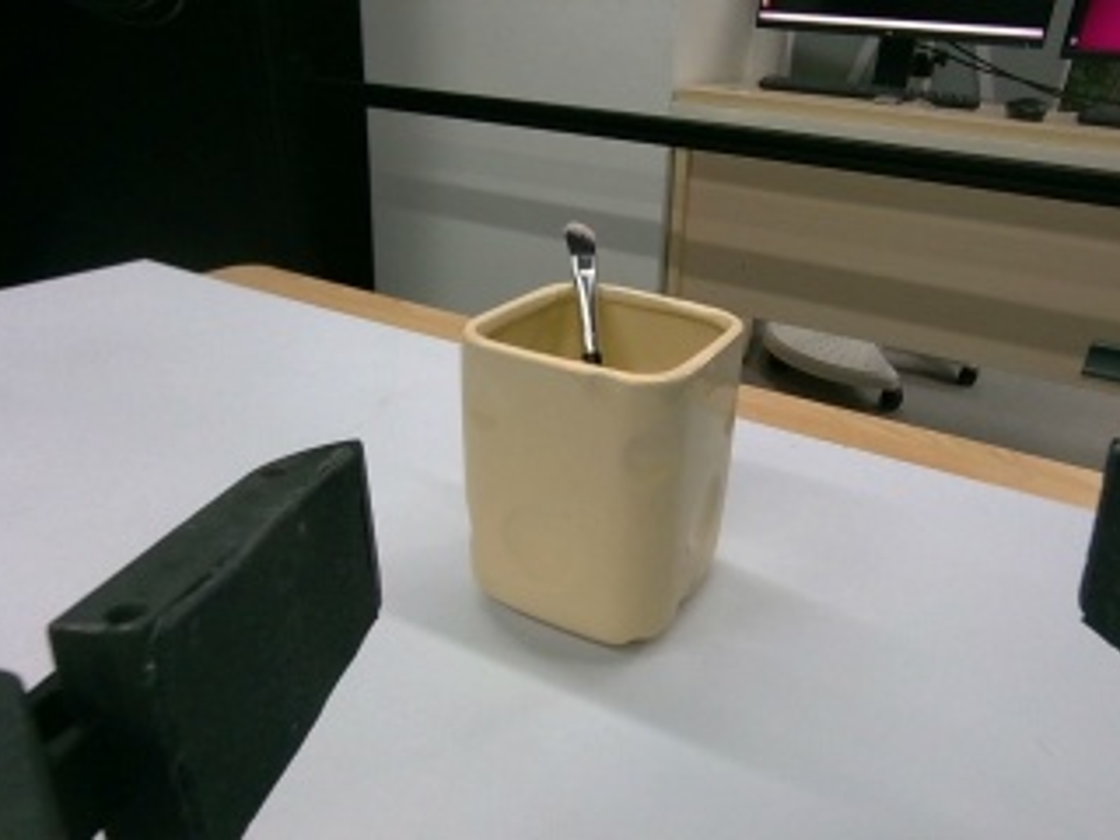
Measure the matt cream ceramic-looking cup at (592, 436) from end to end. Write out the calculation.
Real span ≈ 12.9 cm
Opposite edges: (570, 630), (609, 289)
Apparent span = √((609 − 570)² + (630 − 289)²) = 343 px
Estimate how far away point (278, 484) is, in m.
0.079
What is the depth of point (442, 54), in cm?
158.1
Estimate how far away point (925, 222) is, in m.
1.314
